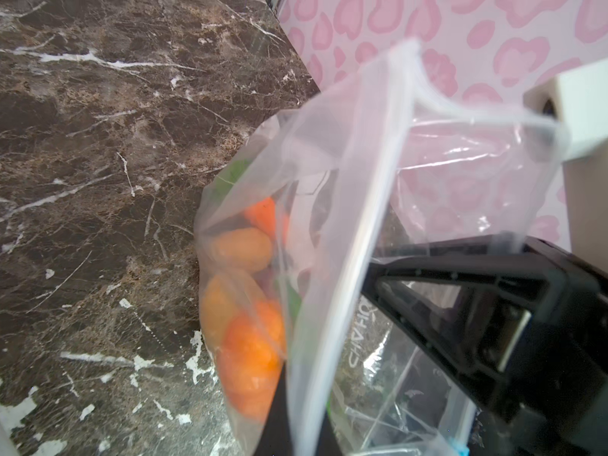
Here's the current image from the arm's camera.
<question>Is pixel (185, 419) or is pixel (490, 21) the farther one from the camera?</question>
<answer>pixel (490, 21)</answer>
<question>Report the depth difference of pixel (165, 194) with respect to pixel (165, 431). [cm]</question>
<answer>7.2 cm</answer>
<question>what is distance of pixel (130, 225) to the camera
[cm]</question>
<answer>28.0 cm</answer>
